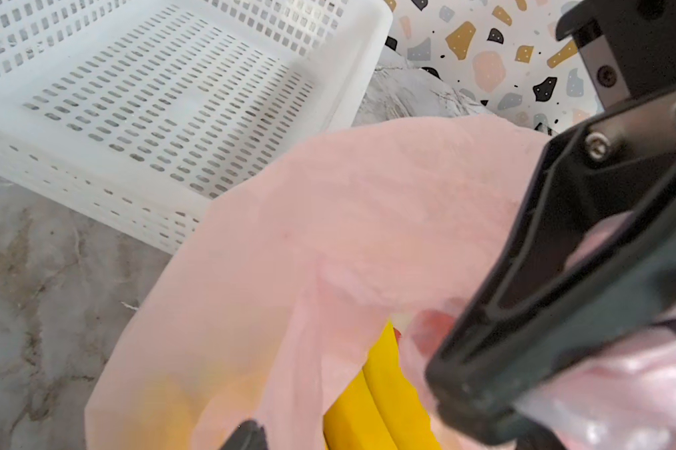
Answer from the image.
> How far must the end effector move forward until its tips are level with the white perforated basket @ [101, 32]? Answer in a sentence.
The forward offset of the white perforated basket @ [101, 32] from the gripper's fingertips along the gripper's axis is 34.9 cm.
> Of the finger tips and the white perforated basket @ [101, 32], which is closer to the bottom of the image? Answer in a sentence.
The finger tips are nearer the bottom of the image than the white perforated basket @ [101, 32].
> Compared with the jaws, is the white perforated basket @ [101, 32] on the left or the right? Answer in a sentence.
Horizontally, the white perforated basket @ [101, 32] is offset from the gripper to the left.
